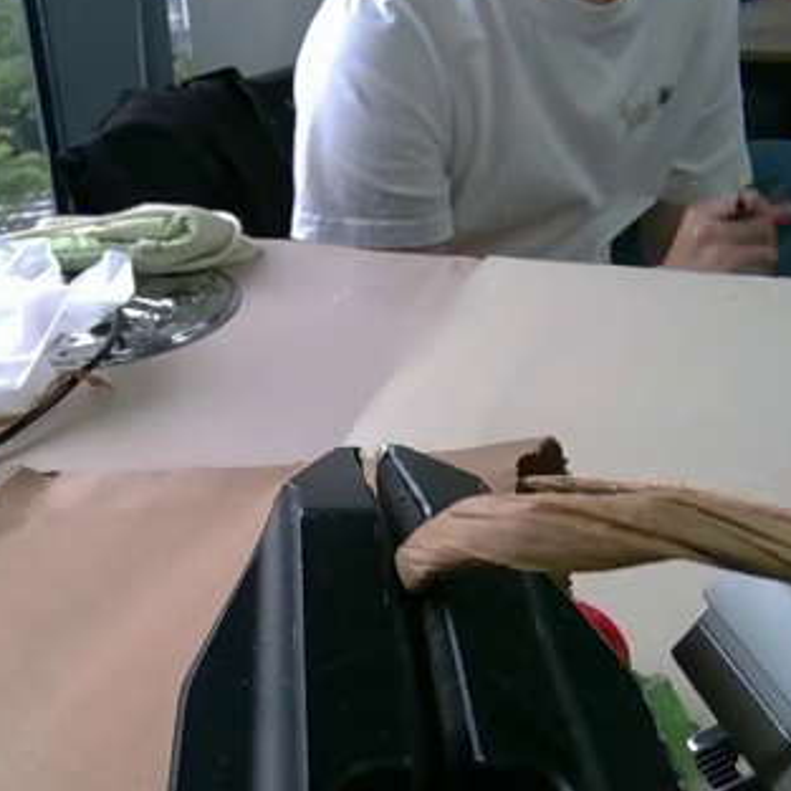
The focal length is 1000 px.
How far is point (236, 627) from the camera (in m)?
0.068
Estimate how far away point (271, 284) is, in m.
0.678
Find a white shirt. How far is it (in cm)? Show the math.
Location: (521, 74)
Opposite edges: (302, 53), (739, 84)
Size in the image = sqrt((739 - 302)^2 + (84 - 53)^2) = 438 px
Real size: about 39.3 cm
Depth = focal length * real size / size in the image = 1000 * 39.3 / 438 = 89.7 cm
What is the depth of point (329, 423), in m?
0.494
